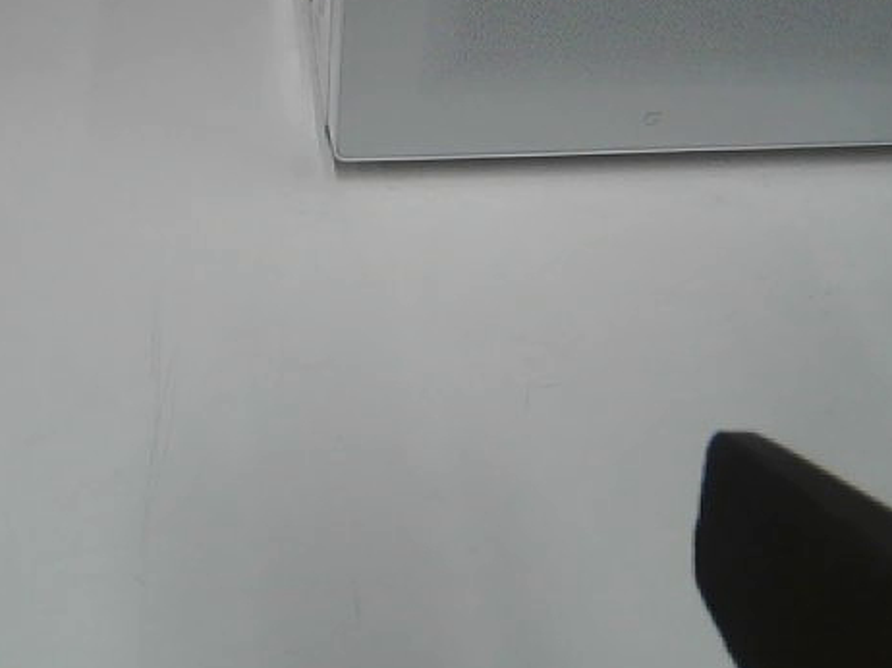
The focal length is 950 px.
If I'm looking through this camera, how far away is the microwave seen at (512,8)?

The distance from the camera to the microwave comes out to 47.2 cm.

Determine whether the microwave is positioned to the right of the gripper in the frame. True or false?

True

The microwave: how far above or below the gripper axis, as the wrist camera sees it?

In the end effector's frame, the microwave's up/down displacement from the approach line is 3.2 cm up.

